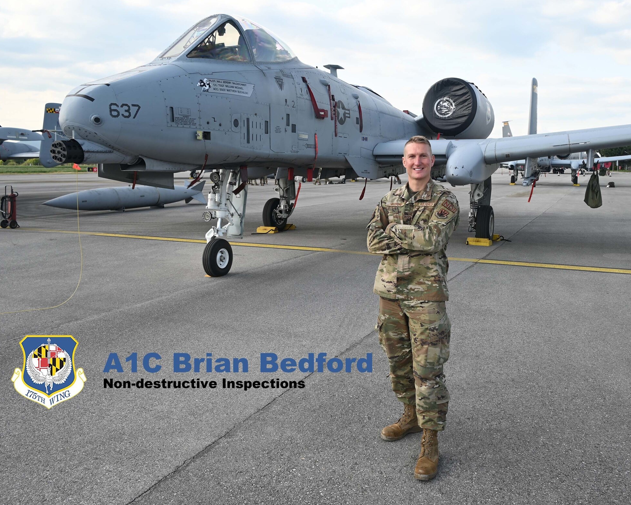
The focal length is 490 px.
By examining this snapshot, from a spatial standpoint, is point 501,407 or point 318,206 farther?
point 318,206

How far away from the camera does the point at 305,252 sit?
32.4ft

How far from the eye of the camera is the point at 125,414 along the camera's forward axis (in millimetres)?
3457

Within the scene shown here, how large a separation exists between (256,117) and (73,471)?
6.18 meters

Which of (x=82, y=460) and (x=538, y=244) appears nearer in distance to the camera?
(x=82, y=460)

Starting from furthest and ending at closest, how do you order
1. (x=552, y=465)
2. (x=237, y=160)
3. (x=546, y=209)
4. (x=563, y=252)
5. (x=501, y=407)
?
(x=546, y=209) → (x=563, y=252) → (x=237, y=160) → (x=501, y=407) → (x=552, y=465)

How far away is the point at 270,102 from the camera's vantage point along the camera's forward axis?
26.7 feet

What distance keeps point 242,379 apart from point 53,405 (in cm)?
140

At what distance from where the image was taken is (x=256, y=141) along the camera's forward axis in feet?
26.1

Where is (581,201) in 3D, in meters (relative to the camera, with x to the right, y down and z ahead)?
(13.32, -2.57, 24.34)

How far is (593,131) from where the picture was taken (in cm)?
953

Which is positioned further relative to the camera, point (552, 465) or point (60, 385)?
point (60, 385)

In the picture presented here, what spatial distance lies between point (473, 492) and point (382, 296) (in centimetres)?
118

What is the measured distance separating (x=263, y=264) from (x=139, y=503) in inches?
247

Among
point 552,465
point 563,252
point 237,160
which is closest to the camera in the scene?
point 552,465

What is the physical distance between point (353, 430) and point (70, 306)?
4.41 m

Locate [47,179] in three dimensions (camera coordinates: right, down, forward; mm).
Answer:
(-25755, -7044, 46987)

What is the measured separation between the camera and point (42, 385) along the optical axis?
3920mm

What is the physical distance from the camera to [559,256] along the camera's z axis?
9.41 metres

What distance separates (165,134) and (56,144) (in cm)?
138

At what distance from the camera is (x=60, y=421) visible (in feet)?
11.1

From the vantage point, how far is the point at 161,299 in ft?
21.1

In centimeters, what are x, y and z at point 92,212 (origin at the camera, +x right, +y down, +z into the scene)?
(-822, -147, 1800)
